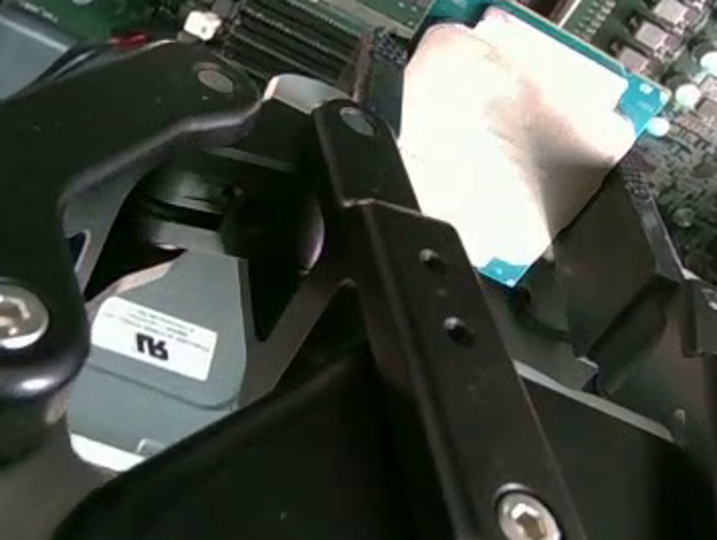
depth to the cpu at x=524, y=128	5.6 inches
the spot at x=154, y=53 → the cpu at x=524, y=128 length	2.7 inches
farther one between the spot at x=154, y=53 and the spot at x=421, y=452	the spot at x=154, y=53
the spot at x=621, y=296 depth estimate	5.2 inches
the spot at x=421, y=452–the spot at x=621, y=296 distance	3.0 inches
the spot at x=295, y=431 depth (from camera)	2.8 inches
